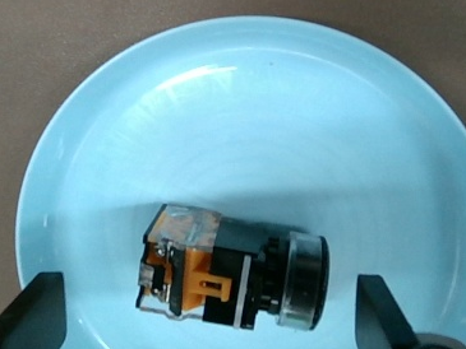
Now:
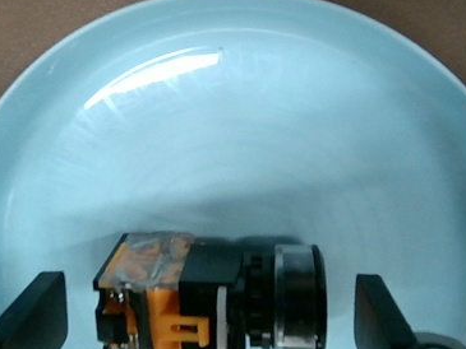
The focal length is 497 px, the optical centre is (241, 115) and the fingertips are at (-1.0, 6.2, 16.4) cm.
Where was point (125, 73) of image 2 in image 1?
[188, 71]
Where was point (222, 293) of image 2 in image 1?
[247, 260]
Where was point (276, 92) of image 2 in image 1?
[309, 106]
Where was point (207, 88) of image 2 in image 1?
[254, 95]
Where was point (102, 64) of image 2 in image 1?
[170, 62]
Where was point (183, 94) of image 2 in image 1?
[233, 96]
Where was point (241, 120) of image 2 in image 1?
[277, 125]
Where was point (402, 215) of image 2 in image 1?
[396, 222]
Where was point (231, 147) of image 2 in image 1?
[264, 145]
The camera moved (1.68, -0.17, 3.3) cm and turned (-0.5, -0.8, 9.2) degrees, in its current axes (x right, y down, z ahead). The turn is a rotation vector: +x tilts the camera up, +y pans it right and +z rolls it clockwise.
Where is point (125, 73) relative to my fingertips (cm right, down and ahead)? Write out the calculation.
Match in image 1: (188, 71)
Lens distortion: small
With the camera's turn undone = (188, 71) rotated by (0.5, 0.8, -9.2) degrees = (188, 75)
Disparity in x = 188 − 125 = 63 px
Pixels from centre = 188 − 241 = -53 px
Depth = (focal length × move right − pixels from centre × move ahead) / disparity = (497 × 1.68 − (-53) × 3.3) / 63 = (834.96 − (-174.9)) / 63 = 1009.86 / 63 = 16.0 cm
Right of the camera = (x − centre x) × depth / focal length = (125 − 241) × 16.0 / 497 = -3.7 cm
Down from the camera = (y − centre y) × depth / focal length = (73 − 115) × 16.0 / 497 = -1.4 cm
Offset = (right, down, depth) − fingertips = (-3.7, -1.4, 16.0) − (-1.0, 6.2, 16.4) = (-2.7, -7.6, -0.4) cm
Would the fingertips close on that exact spot? no
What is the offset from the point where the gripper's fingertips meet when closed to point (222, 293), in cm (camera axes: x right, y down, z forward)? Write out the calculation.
Match in image 1: (247, 260)
Lens distortion: small
With the camera's turn undone = (247, 260) rotated by (0.5, 0.8, -9.2) degrees = (277, 252)
Disparity in x = 277 − 222 = 55 px
Pixels from centre = 277 − 241 = 36 px
Depth = (focal length × move right − pixels from centre × move ahead) / disparity = (497 × 1.68 − 36 × 3.3) / 55 = (834.96 − 118.8) / 55 = 716.16 / 55 = 13.0 cm
Right of the camera = (x − centre x) × depth / focal length = (222 − 241) × 13.0 / 497 = -0.5 cm
Down from the camera = (y − centre y) × depth / focal length = (293 − 115) × 13.0 / 497 = 4.7 cm
Offset = (right, down, depth) − fingertips = (-0.5, 4.7, 13.0) − (-1.0, 6.2, 16.4) = (0.5, -1.5, -3.4) cm
Would the fingertips close on that exact spot? no
